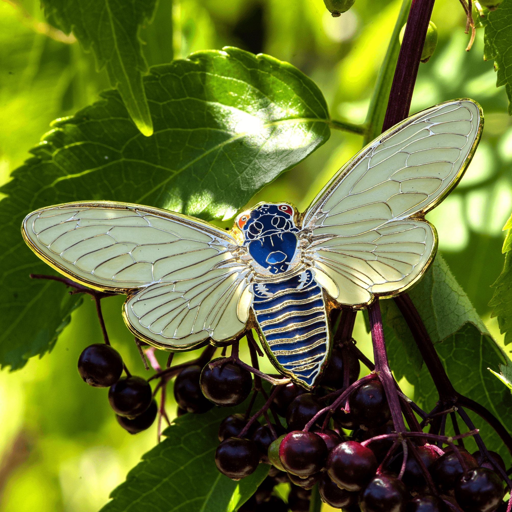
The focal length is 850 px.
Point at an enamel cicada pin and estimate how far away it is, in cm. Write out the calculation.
Location: (273, 250)
Edge pixels: (65, 275), (470, 160)
Apparent size = √((470 − 65)² + (275 − 160)²) = 421 px
Real size ≈ 5.0 cm
Depth = focal length × real size ÷ apparent size = 850 × 5.0 ÷ 421 = 10.1 cm
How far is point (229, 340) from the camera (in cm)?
10.0
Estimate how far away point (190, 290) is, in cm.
10.1
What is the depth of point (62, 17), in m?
0.116
